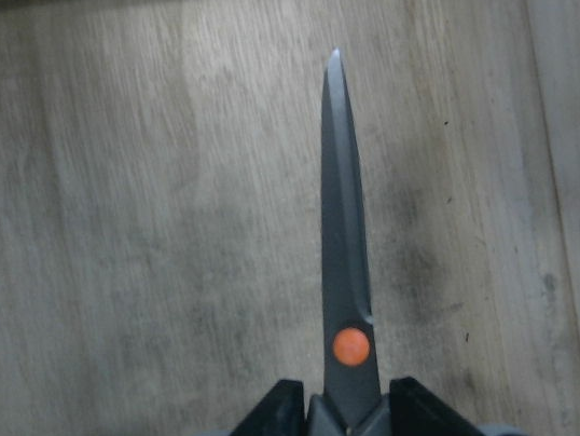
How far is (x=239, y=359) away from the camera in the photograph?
0.190m

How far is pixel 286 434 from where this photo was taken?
123 mm

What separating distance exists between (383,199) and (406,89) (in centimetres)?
4.3

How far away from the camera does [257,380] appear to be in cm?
19.1

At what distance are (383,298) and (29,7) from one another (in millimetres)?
166

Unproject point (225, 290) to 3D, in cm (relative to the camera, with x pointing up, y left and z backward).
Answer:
(-2.7, 2.4, -18.8)

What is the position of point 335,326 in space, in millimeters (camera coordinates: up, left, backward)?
(-34, -14, -155)

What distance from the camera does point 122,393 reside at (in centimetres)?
18.7

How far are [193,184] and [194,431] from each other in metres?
0.093

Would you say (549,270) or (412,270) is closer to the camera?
(549,270)

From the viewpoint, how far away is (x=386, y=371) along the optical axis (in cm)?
19.4

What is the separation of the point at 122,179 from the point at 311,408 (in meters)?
0.104

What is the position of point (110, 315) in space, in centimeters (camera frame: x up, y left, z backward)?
(-3.6, 6.6, -18.6)

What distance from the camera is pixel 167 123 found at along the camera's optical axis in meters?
0.184

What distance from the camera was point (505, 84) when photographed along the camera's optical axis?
16.3 cm

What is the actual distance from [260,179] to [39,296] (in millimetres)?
90

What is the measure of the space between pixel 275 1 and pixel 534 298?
0.140m

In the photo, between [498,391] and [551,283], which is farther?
[498,391]

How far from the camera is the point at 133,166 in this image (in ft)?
0.603

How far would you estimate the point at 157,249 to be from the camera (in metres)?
0.186

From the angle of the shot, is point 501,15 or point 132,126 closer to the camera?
point 501,15
